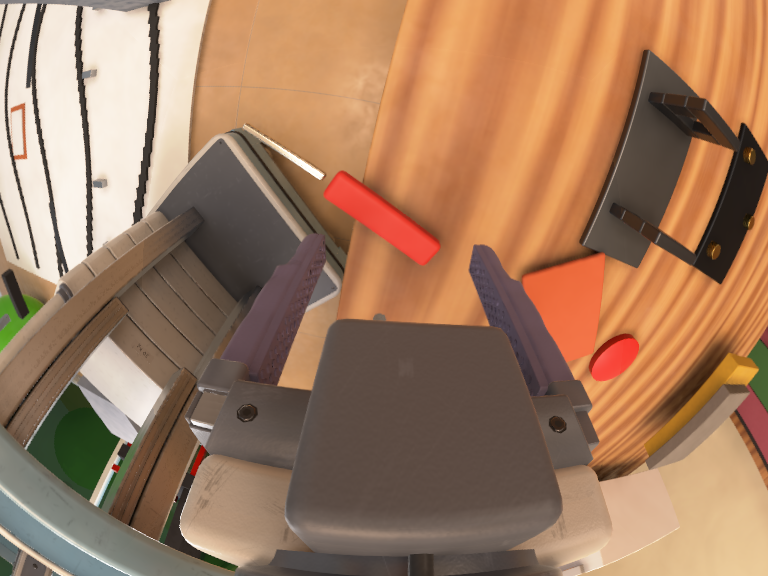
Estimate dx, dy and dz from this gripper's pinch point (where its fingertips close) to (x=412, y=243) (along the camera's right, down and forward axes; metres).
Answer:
(0.012, -0.011, 0.045)

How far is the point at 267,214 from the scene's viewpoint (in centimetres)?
73.4

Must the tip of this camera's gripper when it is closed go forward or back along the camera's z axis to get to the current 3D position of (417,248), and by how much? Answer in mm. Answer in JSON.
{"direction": "forward", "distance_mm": 47}

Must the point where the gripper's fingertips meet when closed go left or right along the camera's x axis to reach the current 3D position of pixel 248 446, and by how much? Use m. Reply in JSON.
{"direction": "left", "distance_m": 0.034}

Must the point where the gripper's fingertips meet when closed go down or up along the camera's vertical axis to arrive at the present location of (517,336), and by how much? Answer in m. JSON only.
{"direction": "down", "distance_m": 0.037}

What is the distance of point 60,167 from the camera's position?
78.4 cm

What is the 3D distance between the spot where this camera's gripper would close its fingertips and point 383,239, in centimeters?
6.3

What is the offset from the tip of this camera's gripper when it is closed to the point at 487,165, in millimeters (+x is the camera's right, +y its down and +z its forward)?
(63, -65, 26)

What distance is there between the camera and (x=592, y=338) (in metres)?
0.26

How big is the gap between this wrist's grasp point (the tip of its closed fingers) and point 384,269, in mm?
74

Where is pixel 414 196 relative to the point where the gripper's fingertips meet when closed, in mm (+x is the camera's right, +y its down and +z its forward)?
(13, -44, 41)

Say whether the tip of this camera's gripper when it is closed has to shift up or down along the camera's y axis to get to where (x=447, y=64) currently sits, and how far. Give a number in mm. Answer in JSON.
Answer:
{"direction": "up", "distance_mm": 123}

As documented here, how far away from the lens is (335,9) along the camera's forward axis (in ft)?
2.00

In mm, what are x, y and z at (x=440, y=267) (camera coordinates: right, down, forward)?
(44, -16, 238)

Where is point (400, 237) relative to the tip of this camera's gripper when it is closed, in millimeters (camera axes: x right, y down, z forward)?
(3, -15, 43)

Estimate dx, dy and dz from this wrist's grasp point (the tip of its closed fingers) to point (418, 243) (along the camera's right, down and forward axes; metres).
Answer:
(0.016, -0.011, 0.045)

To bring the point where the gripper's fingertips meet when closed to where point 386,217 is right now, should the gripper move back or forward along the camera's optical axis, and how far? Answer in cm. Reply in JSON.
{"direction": "forward", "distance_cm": 3.6}

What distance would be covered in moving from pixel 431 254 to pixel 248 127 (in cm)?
15.7

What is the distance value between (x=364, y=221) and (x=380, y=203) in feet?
0.06
